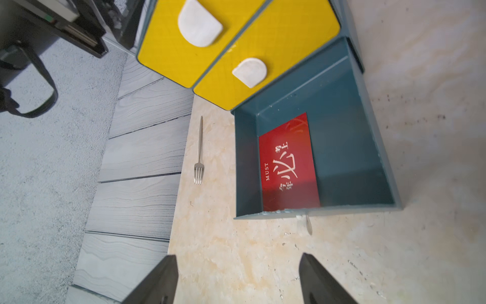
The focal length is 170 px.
What lateral and vertical jog brings the TCP onto the line toward the drawer at pixel (294, 26)?
Answer:
Getting the TCP in line with the drawer at pixel (294, 26) takes 2.0 inches right and 4.8 inches up.
To grab the fork at pixel (198, 167), do I steer left or right?
Answer:
The side of the gripper that the fork at pixel (198, 167) is on is the left.
